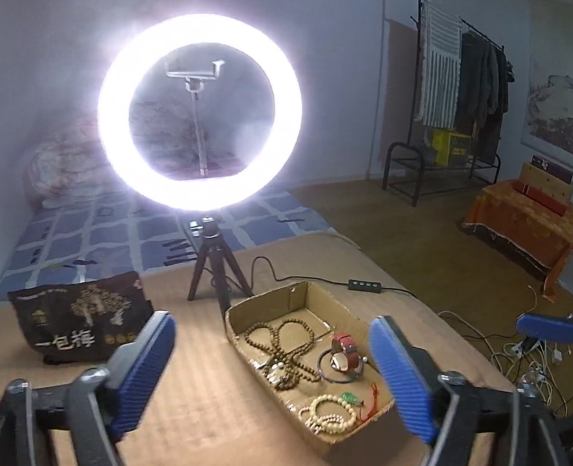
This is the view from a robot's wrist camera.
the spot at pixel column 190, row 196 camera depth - 14.9 in
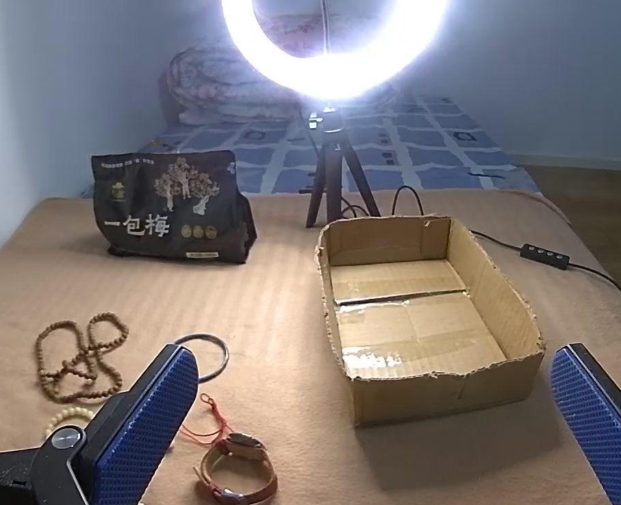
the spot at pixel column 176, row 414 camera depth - 3.9 in
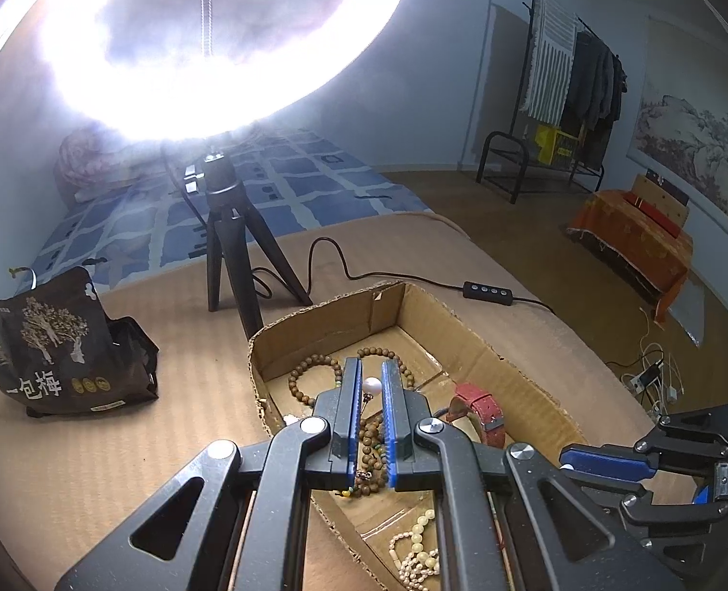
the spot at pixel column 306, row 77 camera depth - 5.9 in
